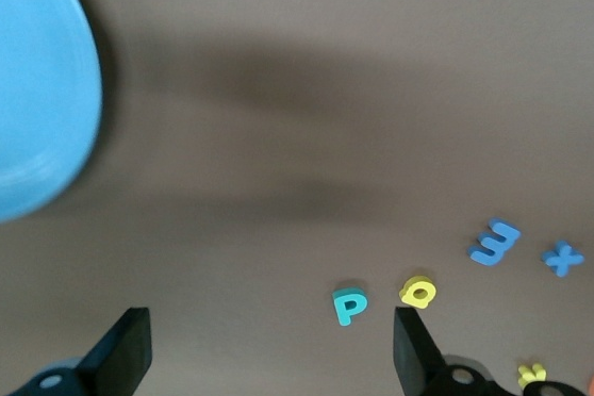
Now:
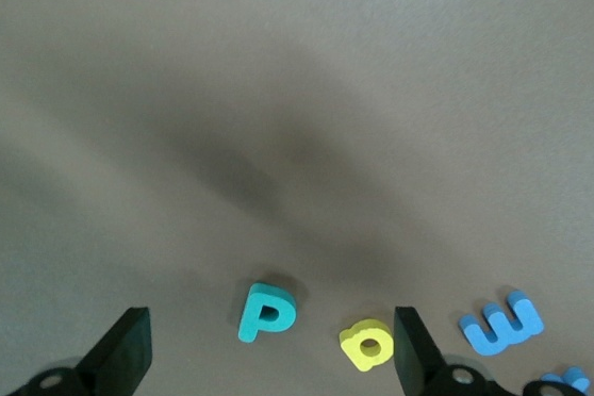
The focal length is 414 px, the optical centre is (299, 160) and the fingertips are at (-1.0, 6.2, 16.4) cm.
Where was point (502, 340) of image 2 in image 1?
[498, 251]
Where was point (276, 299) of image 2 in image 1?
[350, 295]
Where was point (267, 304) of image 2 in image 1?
[346, 300]
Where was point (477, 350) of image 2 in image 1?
[485, 264]
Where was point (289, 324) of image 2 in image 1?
[365, 305]
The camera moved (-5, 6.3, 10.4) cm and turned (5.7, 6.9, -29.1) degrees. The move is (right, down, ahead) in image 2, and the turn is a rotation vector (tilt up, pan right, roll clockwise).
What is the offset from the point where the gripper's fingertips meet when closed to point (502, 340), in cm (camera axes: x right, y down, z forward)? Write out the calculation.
Match in image 1: (498, 251)
Lens distortion: small
Without the rotation = (498, 251) rotated by (-5.7, -6.9, 29.1) degrees = (370, 363)
Shift in x = 370 - 502 = -132 px
Pixels from centre = 370 - 299 = 71 px
Depth = (focal length * move right - pixels from centre * move ahead) / shift = (414 * (-5) - 71 * 10.4) / (-132) = (-2070 - 738.4) / (-132) = -2808.4 / (-132) = 21.3 cm
Right of the camera: about 10.6 cm
Down from the camera: about 9.4 cm
From the fingertips = (right, down, depth) - fingertips = (10.6, 9.4, 21.3) - (-1.0, 6.2, 16.4) = (11.6, 3.2, 4.9) cm
If I closed now, would that point be between the fingertips? no
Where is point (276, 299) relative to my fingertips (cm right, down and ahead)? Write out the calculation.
Match in image 1: (350, 295)
Lens distortion: small
Without the rotation = (350, 295) rotated by (-5.7, -6.9, 29.1) degrees = (217, 337)
Shift in x = 217 - 276 = -59 px
Pixels from centre = 217 - 299 = -82 px
Depth = (focal length * move right - pixels from centre * move ahead) / shift = (414 * (-5) - (-82) * 10.4) / (-59) = (-2070 - (-852.8)) / (-59) = -1217.2 / (-59) = 20.6 cm
Right of the camera = (x - centre x) * depth / focal length = (276 - 299) * 20.6 / 414 = -1.1 cm
Down from the camera = (y - centre y) * depth / focal length = (299 - 160) * 20.6 / 414 = 6.9 cm
From the fingertips = (right, down, depth) - fingertips = (-1.1, 6.9, 20.6) - (-1.0, 6.2, 16.4) = (-0.1, 0.7, 4.2) cm
If I closed now, would that point be between the fingertips? no
